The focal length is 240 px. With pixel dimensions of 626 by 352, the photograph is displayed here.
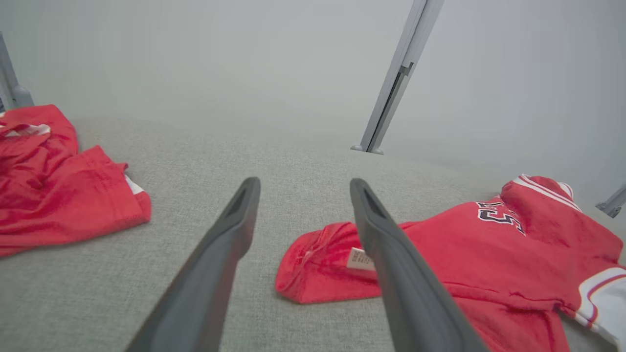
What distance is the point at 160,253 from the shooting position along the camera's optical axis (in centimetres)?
18.7

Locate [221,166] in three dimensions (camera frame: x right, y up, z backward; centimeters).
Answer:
(-11.2, 0.2, -29.8)

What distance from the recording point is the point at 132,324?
146mm

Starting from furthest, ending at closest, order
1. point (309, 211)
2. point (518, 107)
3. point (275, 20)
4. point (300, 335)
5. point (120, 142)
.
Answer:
point (518, 107)
point (275, 20)
point (120, 142)
point (309, 211)
point (300, 335)

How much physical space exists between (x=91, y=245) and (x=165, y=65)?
1.869ft

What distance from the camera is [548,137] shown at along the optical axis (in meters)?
0.750

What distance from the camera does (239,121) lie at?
693mm

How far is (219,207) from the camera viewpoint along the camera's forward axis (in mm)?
240

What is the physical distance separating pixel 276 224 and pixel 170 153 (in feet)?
0.587

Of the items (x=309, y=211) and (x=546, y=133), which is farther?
(x=546, y=133)

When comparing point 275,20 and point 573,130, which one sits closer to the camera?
point 275,20

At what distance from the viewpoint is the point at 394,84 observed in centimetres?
67.2

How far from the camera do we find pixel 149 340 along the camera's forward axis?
0.048m

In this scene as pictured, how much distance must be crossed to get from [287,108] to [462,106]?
509mm

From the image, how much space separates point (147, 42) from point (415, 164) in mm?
674

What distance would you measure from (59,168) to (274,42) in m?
0.505

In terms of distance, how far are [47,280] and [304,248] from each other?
184mm

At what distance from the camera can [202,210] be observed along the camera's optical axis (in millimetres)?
231

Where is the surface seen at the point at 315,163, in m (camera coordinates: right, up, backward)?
(0.006, 0.008, -0.353)

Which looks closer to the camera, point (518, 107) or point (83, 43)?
point (83, 43)

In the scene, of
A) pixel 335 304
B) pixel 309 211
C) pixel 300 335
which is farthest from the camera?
pixel 309 211

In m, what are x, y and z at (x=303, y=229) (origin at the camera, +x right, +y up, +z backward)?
(-0.008, -0.060, -0.236)

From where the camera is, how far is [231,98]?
0.655 m
